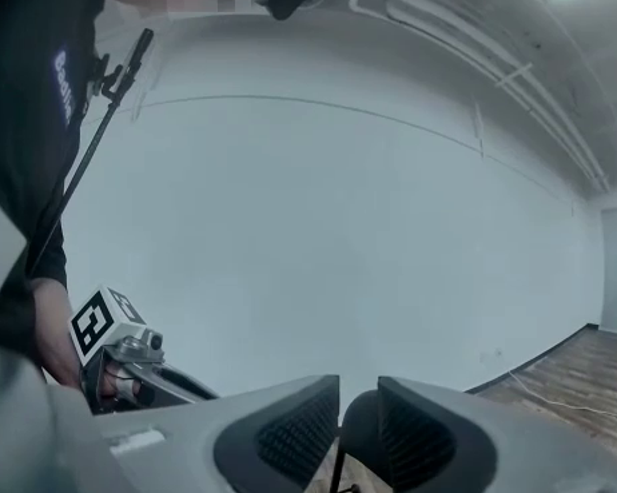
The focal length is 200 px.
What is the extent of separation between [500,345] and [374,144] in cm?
185.0

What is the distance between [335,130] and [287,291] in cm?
93.3

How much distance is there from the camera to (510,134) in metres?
1.238

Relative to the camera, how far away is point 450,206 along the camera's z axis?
1.118m

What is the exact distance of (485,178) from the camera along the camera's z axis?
3.811 feet

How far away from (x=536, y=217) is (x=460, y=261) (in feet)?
4.083

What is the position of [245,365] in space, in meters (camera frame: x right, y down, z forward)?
(-0.362, 0.613, 0.975)

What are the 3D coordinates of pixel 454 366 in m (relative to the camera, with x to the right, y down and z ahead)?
(1.011, 0.853, 1.028)

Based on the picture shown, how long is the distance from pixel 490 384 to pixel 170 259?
249.2cm

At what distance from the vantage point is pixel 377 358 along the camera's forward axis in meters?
1.012

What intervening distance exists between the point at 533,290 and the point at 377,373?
1.750m

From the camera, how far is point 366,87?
1.136m

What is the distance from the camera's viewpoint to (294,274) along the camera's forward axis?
3.384ft

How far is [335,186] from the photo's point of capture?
1.076 metres

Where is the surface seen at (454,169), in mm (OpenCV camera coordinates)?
(978, -581, 1144)

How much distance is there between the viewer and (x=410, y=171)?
111.4cm

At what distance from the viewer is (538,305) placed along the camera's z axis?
1123 millimetres

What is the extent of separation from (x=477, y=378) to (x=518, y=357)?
0.640 metres
